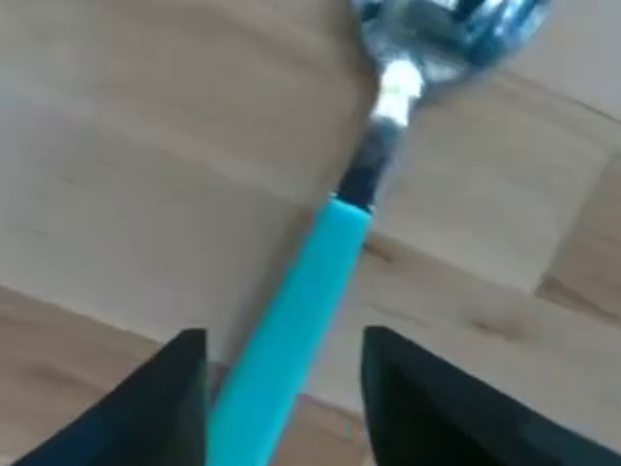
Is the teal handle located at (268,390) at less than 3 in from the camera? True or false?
False

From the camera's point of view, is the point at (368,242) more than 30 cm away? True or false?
False

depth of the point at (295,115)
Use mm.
142 mm

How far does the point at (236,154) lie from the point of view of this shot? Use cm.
14.2 cm

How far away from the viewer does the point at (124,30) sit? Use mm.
132 mm

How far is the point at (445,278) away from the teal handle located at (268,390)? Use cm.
5.0 cm

